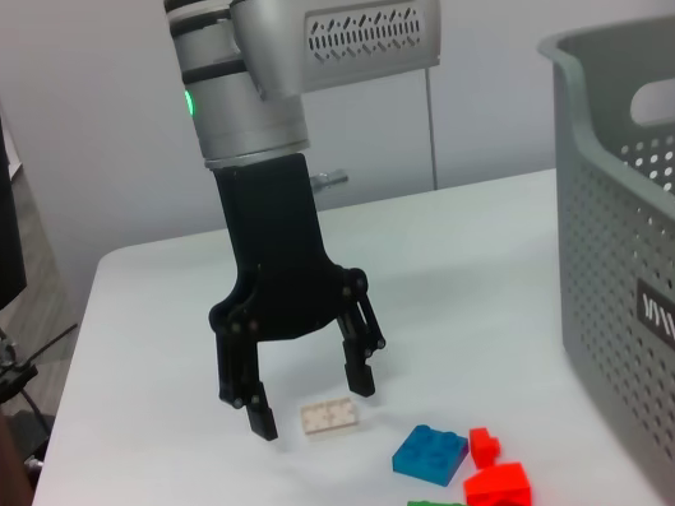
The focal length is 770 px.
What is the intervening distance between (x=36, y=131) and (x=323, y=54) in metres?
0.489

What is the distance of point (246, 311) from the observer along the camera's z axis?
39.3cm

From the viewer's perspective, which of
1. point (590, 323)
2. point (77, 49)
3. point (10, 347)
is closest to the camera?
point (590, 323)

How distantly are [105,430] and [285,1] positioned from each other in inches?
11.74

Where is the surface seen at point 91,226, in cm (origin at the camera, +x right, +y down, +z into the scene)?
(-24.5, -2.6, 78.0)

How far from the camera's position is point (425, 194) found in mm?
771

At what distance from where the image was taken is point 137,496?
429 millimetres

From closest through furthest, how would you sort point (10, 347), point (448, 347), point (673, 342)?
point (673, 342) < point (448, 347) < point (10, 347)

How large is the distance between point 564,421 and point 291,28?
262mm

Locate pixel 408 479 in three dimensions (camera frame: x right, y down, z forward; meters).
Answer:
(0.038, 0.121, 0.409)

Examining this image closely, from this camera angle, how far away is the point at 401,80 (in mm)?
755

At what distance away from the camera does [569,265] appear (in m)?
0.440

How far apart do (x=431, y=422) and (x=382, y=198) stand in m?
0.384

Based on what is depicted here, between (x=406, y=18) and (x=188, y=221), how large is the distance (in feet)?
1.594

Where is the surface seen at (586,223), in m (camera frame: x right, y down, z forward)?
(0.129, -0.015, 0.398)

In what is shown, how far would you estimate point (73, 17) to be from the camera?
701 millimetres

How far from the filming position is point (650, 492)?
1.238ft

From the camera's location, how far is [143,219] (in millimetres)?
783

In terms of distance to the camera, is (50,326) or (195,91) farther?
(50,326)

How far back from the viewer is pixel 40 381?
1.838 m

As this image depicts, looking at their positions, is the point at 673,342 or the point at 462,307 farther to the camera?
the point at 462,307

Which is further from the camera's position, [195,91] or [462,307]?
[462,307]

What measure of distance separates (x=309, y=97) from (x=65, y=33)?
0.224 m
